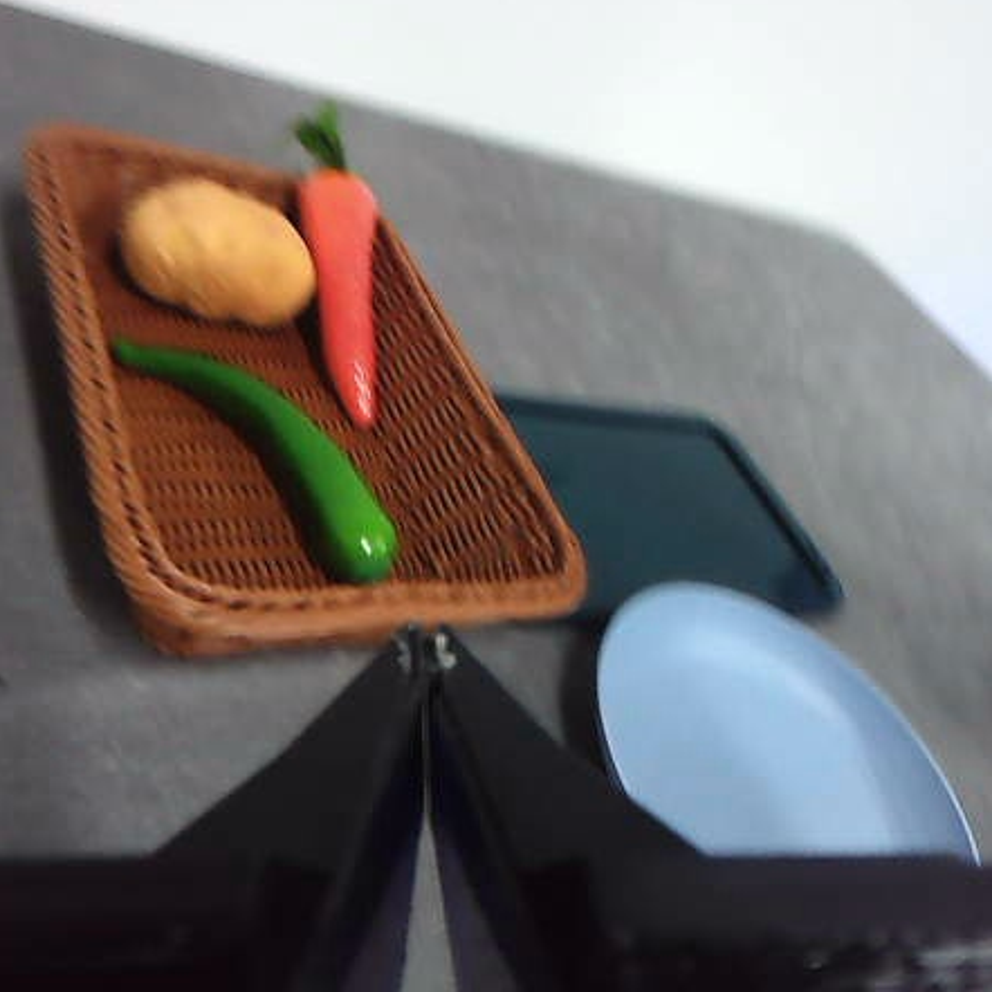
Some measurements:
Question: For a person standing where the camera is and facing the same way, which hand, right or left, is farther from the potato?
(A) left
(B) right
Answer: (B)

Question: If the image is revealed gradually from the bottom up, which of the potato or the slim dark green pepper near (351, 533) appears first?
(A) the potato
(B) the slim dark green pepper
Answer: (B)

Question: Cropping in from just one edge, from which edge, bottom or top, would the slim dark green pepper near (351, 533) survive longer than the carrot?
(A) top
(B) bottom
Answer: (A)

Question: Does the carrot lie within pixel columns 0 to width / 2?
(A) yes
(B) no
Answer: (A)

